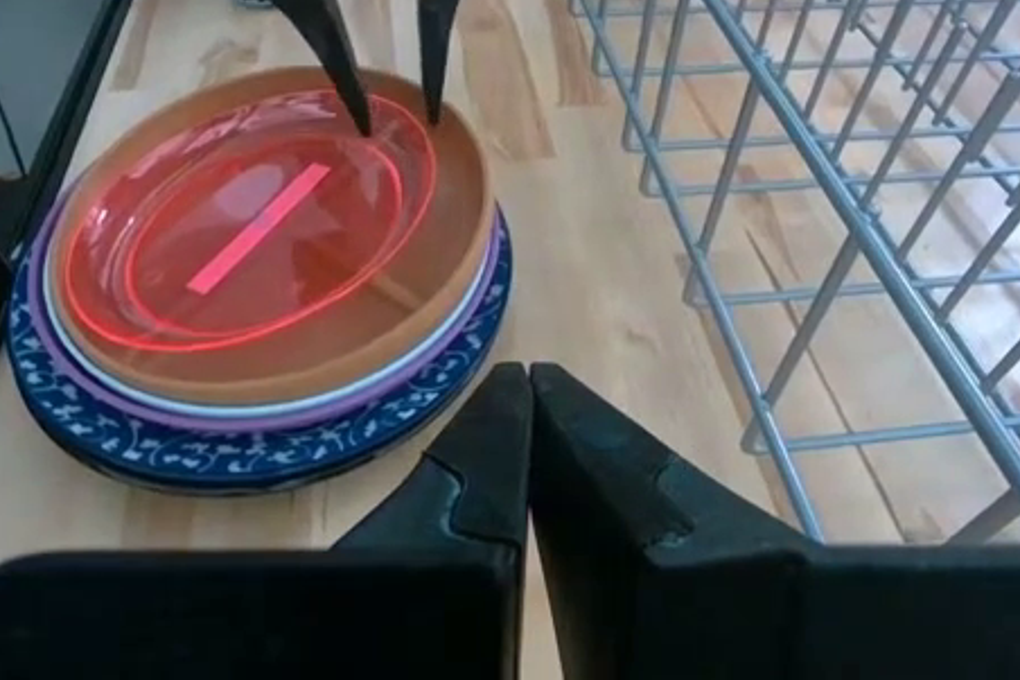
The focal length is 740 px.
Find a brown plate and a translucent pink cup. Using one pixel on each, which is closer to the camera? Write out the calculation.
Brown plate: at (434, 308), depth ≈ 27.1 cm
Translucent pink cup: at (247, 227), depth ≈ 31.6 cm
Depths: 27.1 < 31.6
Closer to the camera: brown plate
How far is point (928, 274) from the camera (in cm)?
36.9
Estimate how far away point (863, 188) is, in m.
0.409
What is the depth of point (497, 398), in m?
0.091
